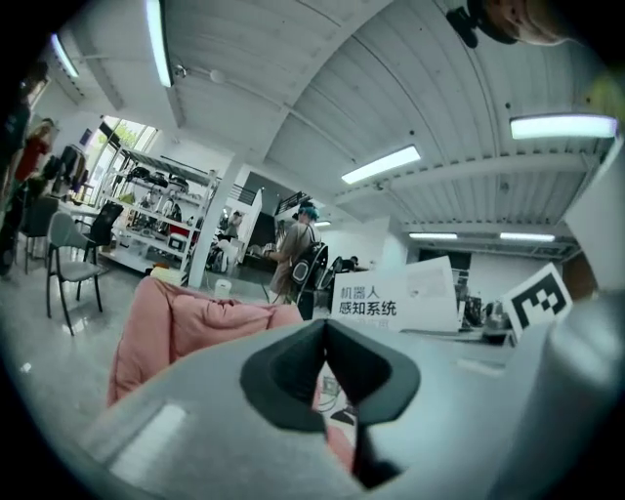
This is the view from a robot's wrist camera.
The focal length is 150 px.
How far does the camera sit from the spot at pixel (286, 317)? No need to be exact. Reply in plain English.
The depth is 0.6 meters.
the spot at pixel (193, 175) vs the spot at pixel (361, 244), which is further away
Reply in plain English.
The more distant is the spot at pixel (361, 244).
What's the camera-distance offset of the spot at pixel (321, 158) beyond the spot at pixel (290, 125)? No need to be exact. Reply in plain English.
Roughly 0.6 meters.
Of the two, the spot at pixel (224, 261) and the spot at pixel (249, 349), which one is farther back? Reply in plain English.
The spot at pixel (224, 261), by depth.
Tell me how far it is between the spot at pixel (249, 349) and the spot at pixel (290, 125). No need to be exact. Reply in plain English.
They're about 2.5 meters apart.
